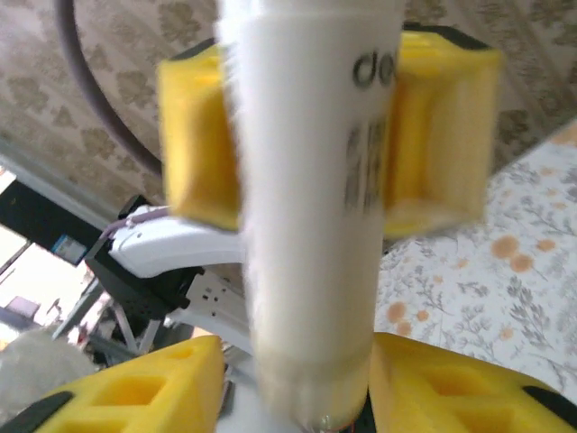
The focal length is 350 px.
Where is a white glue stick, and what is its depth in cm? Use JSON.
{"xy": [315, 60], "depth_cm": 4.2}
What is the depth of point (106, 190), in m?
0.741
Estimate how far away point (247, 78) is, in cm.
4.5
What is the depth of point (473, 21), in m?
0.557
